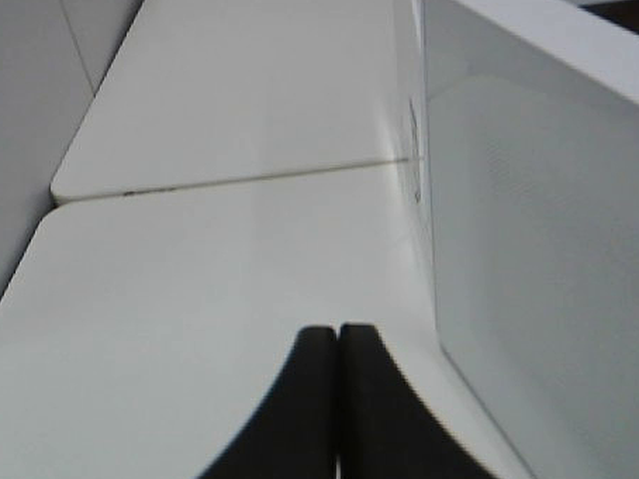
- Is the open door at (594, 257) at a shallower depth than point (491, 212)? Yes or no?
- yes
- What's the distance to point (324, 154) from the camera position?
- 70.3 cm
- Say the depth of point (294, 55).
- 87.8 cm
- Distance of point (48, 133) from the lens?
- 74.8 cm
